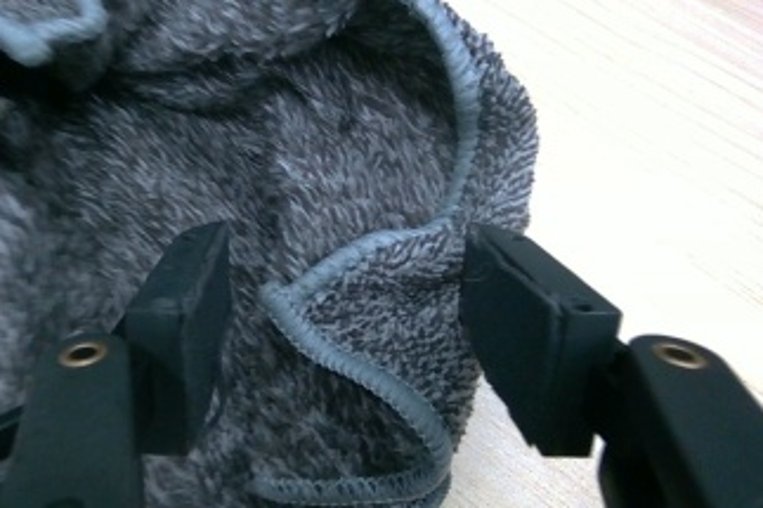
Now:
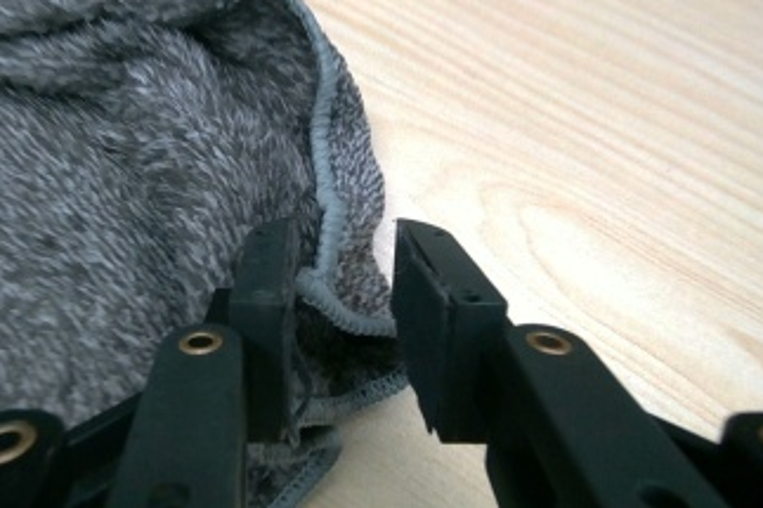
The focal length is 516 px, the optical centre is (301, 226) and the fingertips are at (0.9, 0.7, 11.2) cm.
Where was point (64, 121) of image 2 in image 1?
[213, 130]
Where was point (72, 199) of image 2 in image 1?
[233, 206]
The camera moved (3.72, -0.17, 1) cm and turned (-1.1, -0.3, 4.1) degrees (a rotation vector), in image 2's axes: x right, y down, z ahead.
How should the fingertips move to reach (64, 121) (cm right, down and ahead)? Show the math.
Match in image 1: (213, 130)
Lens distortion: small
Without the rotation = (213, 130) rotated by (1.1, 0.3, -4.1) degrees = (208, 126)
Parallax in x = 208 − 64 = 144 px
Pixels from centre = 208 − 301 = -93 px
Depth = (focal length × move right − pixels from centre × move ahead) / parallax = (516 × 3.72 − (-93) × 1) / 144 = (1919.52 − (-93)) / 144 = 2012.52 / 144 = 14.0 cm
Right of the camera = (x − centre x) × depth / focal length = (64 − 301) × 14.0 / 516 = -6.4 cm
Down from the camera = (y − centre y) × depth / focal length = (121 − 226) × 14.0 / 516 = -2.8 cm
Offset = (right, down, depth) − fingertips = (-6.4, -2.8, 14.0) − (0.9, 0.7, 11.2) = (-7.3, -3.5, 2.8) cm
Between the fingers? no
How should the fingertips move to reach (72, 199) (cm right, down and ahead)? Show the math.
Match in image 1: (233, 206)
Lens distortion: small
Without the rotation = (233, 206) rotated by (1.1, 0.3, -4.1) degrees = (234, 201)
Parallax in x = 234 − 72 = 162 px
Pixels from centre = 234 − 301 = -67 px
Depth = (focal length × move right − pixels from centre × move ahead) / parallax = (516 × 3.72 − (-67) × 1) / 162 = (1919.52 − (-67)) / 162 = 1986.52 / 162 = 12.3 cm
Right of the camera = (x − centre x) × depth / focal length = (72 − 301) × 12.3 / 516 = -5.5 cm
Down from the camera = (y − centre y) × depth / focal length = (199 − 226) × 12.3 / 516 = -0.6 cm
Offset = (right, down, depth) − fingertips = (-5.5, -0.6, 12.3) − (0.9, 0.7, 11.2) = (-6.4, -1.3, 1.1) cm
Between the fingers? no
